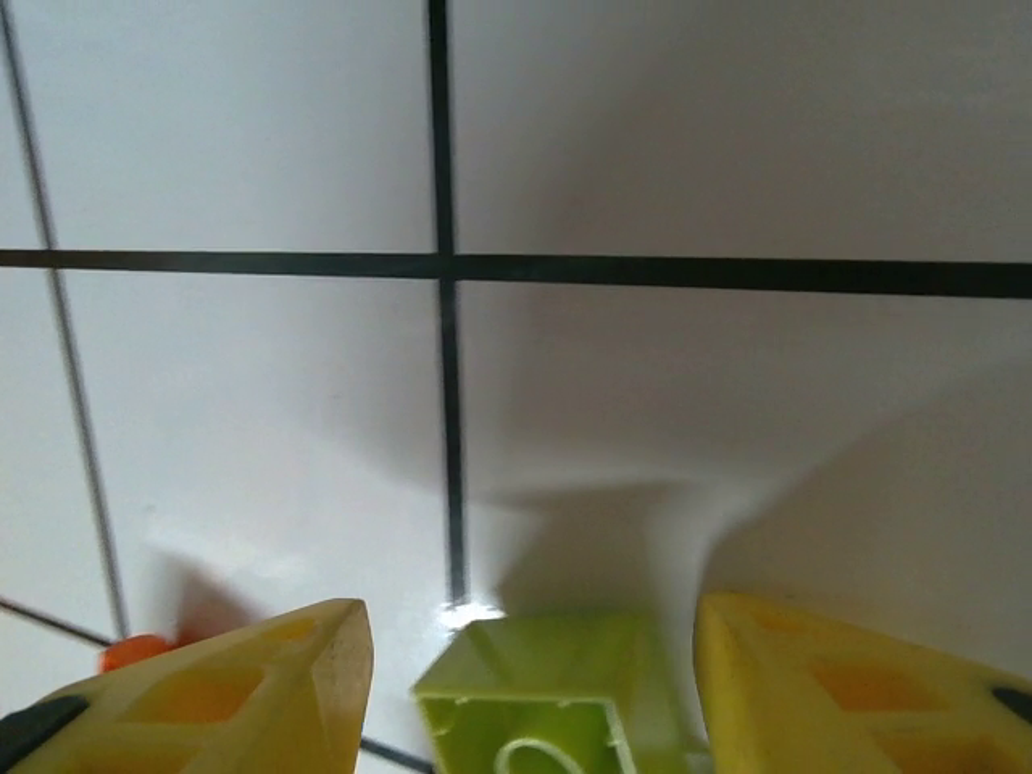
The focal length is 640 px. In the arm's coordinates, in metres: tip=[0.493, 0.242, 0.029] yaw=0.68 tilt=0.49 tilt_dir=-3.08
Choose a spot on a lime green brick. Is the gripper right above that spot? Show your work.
Lime green brick: at (540, 694)
Where the gripper would land: (529, 628)
Error right in the picture ≈ 0.008 m
Error up in the picture ≈ 0.002 m
Picture right, in the arm's axes = (cos(yaw), sin(yaw)) = (cos(0.68), sin(0.68)) = (0.778, 0.629)
Picture up, in the arm's axes = (-sin(yaw), cos(yaw)) = (-0.629, 0.778)
Move = error right × picture right + error up × picture up = 0.008 × (0.778, 0.629) + 0.002 × (-0.629, 0.778) = (0.005, 0.007) m
New position = tip + move = (0.493, 0.242) + (0.005, 0.007) = (0.498, 0.249) m
Length of the move = √(0.005² + 0.007²) = 0.009 m
Lined up (within 0.02 m)? 0.009 < 0.02, so yes
